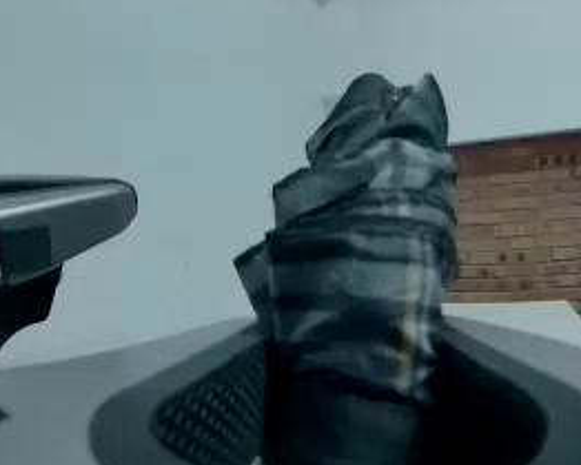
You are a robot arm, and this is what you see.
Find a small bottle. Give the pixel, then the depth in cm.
not in view
At which pixel can you see the umbrella, and how far away, in cm?
(362, 229), 9.1 centimeters
